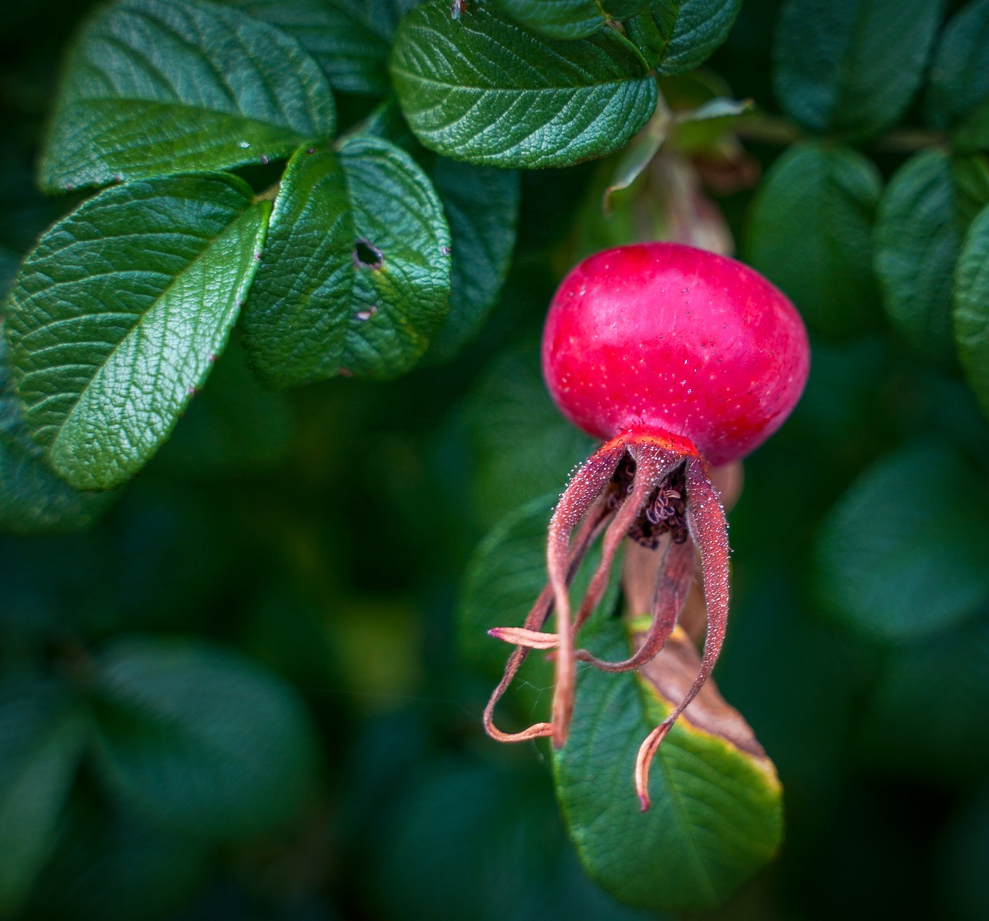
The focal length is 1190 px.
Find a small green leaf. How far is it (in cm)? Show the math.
Pixel: (129, 317)
Edges: (52, 463), (205, 178)
Span in pixels = √((205 − 52)² + (463 − 178)²) = 323 px
Real span ≈ 2.8 cm
Depth = focal length × real span ÷ span in pixels = 1190 × 2.8 ÷ 323 = 10.3 cm
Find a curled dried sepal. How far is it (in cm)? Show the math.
Pixel: (654, 518)
Edges: (562, 744), (674, 438)
Span in pixels = √((674 − 562)² + (744 − 438)²) = 326 px
Real span ≈ 2.9 cm
Depth = focal length × real span ÷ span in pixels = 1190 × 2.9 ÷ 326 = 10.6 cm
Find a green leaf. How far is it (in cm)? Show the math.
Pixel: (684, 793)
Edges: (581, 674), (733, 892)
Span in pixels = √((733 − 581)² + (892 − 674)²) = 266 px
Real span ≈ 2.6 cm
Depth = focal length × real span ÷ span in pixels = 1190 × 2.6 ÷ 266 = 11.6 cm
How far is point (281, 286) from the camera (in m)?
0.106
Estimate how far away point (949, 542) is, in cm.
14.7
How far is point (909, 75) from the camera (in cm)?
13.0
